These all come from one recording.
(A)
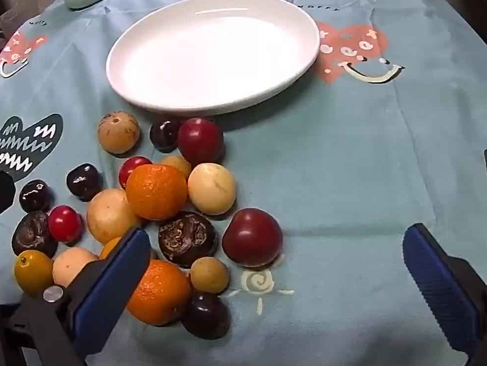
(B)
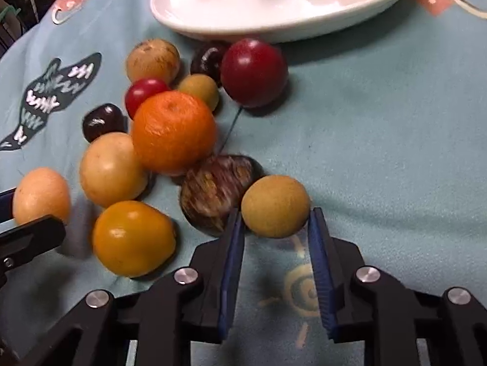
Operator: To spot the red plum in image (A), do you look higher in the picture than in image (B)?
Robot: no
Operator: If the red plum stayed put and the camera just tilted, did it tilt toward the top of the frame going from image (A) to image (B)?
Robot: no
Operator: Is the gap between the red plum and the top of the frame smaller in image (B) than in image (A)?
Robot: yes
